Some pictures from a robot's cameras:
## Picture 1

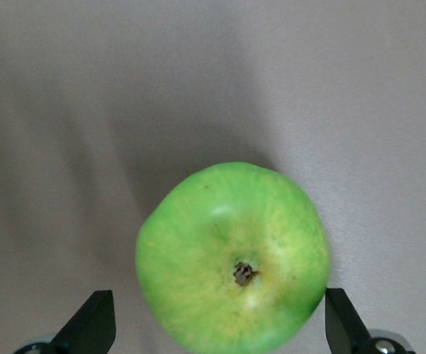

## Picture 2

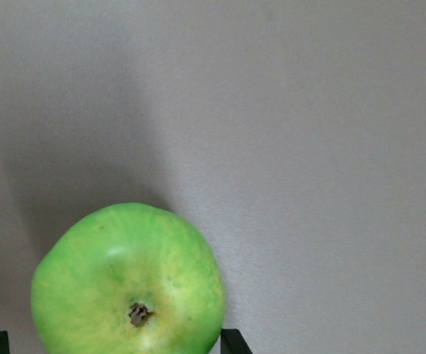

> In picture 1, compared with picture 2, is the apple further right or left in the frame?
right
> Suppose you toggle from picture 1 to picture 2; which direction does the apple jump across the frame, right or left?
left
